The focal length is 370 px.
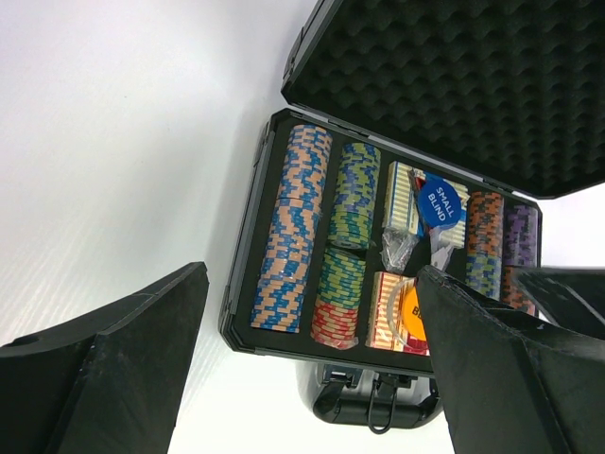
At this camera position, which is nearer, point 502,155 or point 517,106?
point 517,106

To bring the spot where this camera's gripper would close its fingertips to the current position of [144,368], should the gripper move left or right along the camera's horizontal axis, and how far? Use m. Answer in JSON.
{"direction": "left", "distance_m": 0.043}

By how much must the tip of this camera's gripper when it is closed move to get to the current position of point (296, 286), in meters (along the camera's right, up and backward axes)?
(-0.010, -0.027, -0.140)

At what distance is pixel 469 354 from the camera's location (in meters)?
0.098

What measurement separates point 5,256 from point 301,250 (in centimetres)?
22.6

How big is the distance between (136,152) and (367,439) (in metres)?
0.347

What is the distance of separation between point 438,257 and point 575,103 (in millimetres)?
172

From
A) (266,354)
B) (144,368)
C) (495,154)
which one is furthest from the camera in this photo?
(495,154)

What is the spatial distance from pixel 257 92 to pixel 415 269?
234 mm

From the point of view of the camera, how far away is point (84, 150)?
0.309 m

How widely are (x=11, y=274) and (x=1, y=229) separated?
0.036 m

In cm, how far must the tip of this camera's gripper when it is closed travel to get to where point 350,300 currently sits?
16.3

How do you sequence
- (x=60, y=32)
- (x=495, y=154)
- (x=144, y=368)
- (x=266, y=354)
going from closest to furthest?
(x=144, y=368) → (x=266, y=354) → (x=60, y=32) → (x=495, y=154)

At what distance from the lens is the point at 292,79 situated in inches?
11.70

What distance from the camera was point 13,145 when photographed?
0.957ft

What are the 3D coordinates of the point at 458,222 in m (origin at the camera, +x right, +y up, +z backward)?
(0.150, 0.005, -0.365)

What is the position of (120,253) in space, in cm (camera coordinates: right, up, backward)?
(-15.6, -2.1, -30.7)

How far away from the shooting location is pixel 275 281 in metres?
0.285

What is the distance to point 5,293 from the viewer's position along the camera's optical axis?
27.5 cm

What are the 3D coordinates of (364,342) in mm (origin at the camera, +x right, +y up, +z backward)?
(49, -99, -317)

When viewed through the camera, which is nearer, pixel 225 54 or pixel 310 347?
pixel 310 347

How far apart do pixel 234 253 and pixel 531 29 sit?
0.279m

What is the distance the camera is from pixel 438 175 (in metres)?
0.372

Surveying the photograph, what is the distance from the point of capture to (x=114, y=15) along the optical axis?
13.16 inches

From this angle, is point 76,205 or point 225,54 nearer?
point 76,205

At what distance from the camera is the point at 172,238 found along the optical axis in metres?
0.324

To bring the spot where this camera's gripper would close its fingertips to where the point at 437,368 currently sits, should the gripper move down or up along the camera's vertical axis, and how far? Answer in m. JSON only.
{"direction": "down", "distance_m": 0.028}
